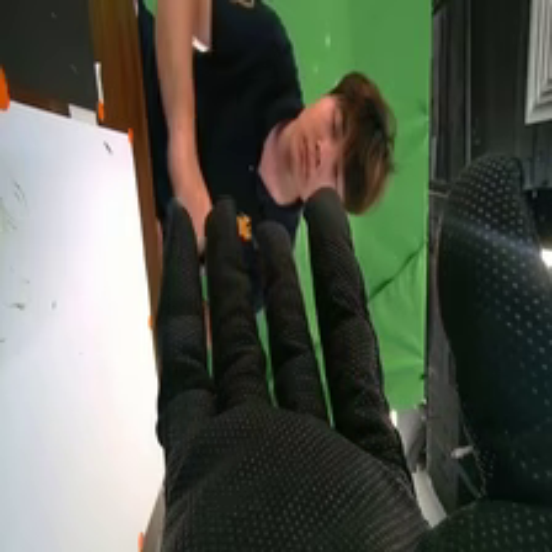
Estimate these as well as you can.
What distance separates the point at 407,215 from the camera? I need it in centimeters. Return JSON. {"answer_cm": 132.9}
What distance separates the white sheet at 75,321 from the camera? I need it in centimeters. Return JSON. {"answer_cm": 25.0}
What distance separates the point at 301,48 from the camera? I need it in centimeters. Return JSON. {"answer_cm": 121.5}
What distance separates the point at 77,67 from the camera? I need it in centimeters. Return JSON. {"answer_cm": 27.4}
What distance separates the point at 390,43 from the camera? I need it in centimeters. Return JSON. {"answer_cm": 124.9}
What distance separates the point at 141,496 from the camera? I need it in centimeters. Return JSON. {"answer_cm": 34.0}
